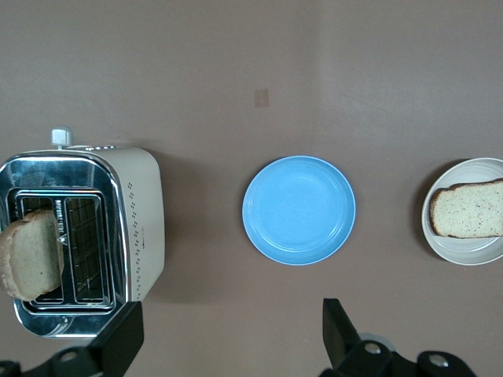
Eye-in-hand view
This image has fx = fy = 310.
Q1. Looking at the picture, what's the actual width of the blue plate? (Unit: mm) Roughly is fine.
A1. About 200mm

